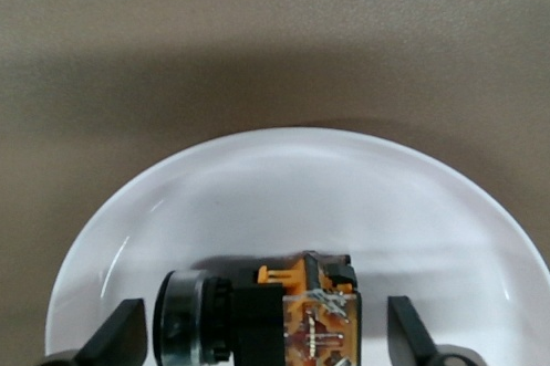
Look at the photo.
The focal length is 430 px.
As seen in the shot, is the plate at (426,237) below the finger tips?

no

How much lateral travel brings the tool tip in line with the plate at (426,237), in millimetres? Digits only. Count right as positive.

58

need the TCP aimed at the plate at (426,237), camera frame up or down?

up

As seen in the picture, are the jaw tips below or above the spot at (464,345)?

above

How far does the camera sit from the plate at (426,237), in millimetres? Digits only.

152

